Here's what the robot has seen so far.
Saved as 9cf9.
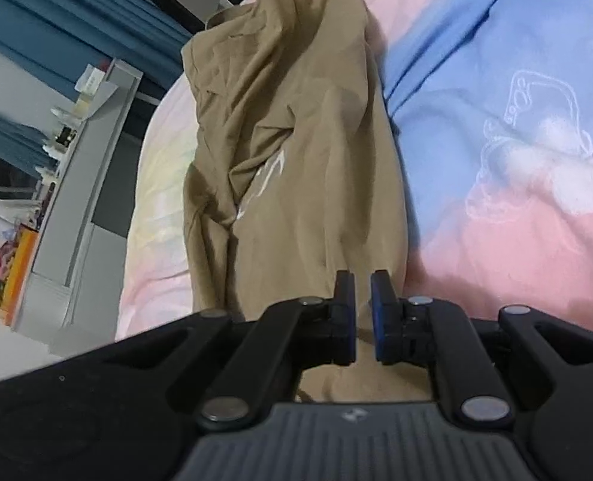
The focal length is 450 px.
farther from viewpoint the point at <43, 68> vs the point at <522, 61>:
the point at <43, 68>
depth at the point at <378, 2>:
13.3 in
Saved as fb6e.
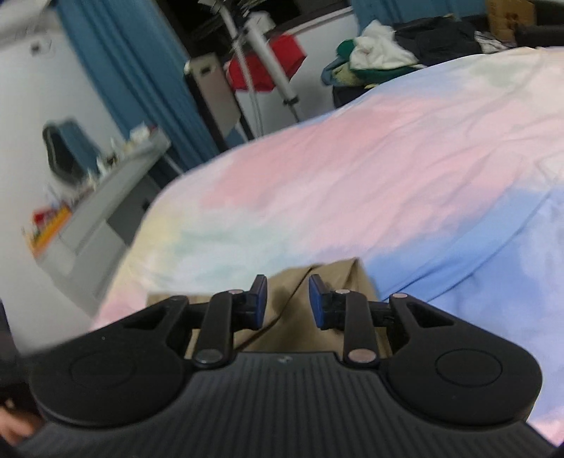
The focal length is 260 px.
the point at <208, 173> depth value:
22.3 in
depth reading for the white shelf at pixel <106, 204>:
46.5 in
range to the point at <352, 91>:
45.0 in
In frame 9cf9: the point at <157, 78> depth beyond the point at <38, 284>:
33.3 in
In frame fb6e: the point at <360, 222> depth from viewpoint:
11.0 in
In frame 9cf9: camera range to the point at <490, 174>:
7.8 in
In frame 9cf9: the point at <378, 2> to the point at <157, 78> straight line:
77.8 in
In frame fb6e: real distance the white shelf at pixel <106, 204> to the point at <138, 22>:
52.4 in
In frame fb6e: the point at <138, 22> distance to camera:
48.6 in
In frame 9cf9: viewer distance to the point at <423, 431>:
2.2 in
